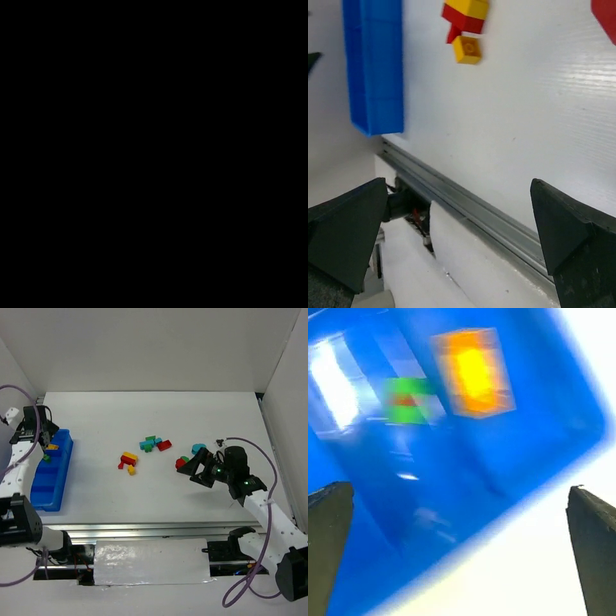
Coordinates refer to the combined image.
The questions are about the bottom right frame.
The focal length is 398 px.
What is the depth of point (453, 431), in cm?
32.4
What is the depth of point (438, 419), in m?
0.32
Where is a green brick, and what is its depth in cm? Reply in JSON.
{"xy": [405, 399], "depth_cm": 28.2}
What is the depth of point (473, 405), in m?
0.31
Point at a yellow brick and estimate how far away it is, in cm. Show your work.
Position in the image: (473, 372)
Edge pixels: (442, 381), (504, 365)
Span in the image = √((504 - 442)² + (381 - 365)²) = 64 px
Physical span ≈ 5.4 cm
Distance = focal length × physical span / span in the image = 398 × 5.4 / 64 = 33.6 cm
